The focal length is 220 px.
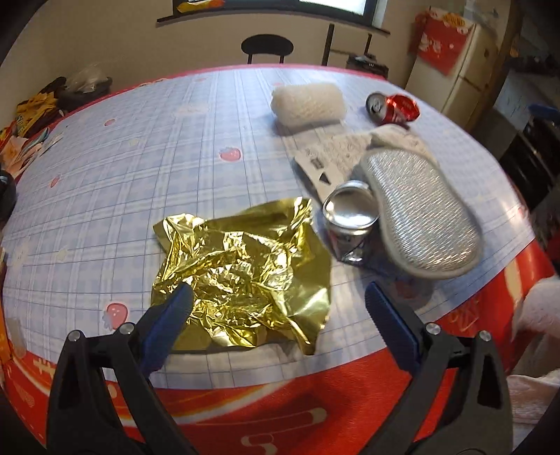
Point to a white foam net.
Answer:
[308,103]

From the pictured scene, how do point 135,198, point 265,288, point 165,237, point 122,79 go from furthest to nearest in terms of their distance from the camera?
point 122,79 > point 135,198 > point 165,237 > point 265,288

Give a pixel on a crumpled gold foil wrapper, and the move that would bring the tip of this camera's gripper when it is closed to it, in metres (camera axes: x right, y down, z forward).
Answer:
(242, 276), offset (-0.027, 0.002, 0.018)

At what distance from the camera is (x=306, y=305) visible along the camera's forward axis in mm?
137

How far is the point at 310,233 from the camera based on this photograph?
6.68 inches

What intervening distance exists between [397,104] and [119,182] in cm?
46.4

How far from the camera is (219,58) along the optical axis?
944 mm

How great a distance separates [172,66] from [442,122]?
129.3 centimetres

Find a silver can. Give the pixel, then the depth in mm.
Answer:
(350, 220), 171 mm

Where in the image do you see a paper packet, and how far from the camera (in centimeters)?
(329,154), 23.1 centimeters

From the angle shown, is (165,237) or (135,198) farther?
(135,198)

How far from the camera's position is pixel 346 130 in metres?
0.292

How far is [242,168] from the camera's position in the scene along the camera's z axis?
22.6cm

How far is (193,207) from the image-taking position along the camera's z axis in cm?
19.4

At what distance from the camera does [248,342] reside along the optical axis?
129mm

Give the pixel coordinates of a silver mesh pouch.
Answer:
(420, 213)

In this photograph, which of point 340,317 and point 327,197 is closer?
point 340,317

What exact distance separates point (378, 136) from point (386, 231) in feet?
0.506

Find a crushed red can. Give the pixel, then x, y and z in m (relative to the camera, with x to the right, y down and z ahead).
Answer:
[395,106], at (0.188, -0.192, 0.276)

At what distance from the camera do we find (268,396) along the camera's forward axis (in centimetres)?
11.4

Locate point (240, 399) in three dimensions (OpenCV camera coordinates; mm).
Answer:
(-27, 120, 111)

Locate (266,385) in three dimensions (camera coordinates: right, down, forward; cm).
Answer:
(-0.9, 11.1, 11.9)

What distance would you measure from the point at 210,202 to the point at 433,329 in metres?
0.197
